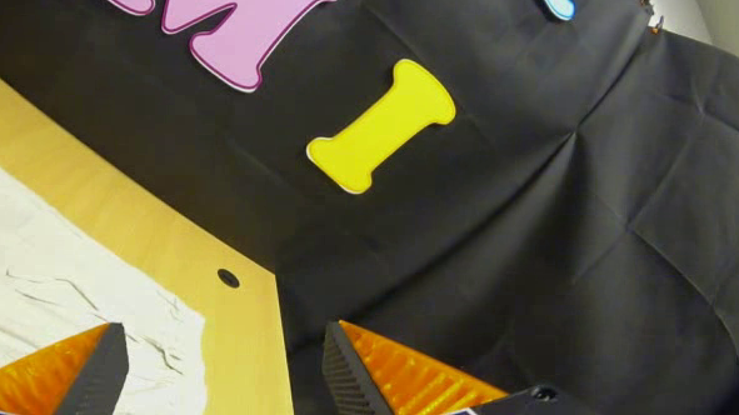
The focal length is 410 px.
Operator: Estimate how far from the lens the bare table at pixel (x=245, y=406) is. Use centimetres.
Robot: 49 centimetres.
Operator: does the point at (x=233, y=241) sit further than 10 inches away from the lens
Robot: Yes.
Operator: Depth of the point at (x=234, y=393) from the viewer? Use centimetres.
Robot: 50 centimetres.
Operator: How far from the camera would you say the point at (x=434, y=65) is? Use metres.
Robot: 0.70 metres.
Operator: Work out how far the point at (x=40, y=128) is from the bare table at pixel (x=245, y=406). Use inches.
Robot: 27 inches.
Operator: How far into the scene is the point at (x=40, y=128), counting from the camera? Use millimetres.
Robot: 551 millimetres.
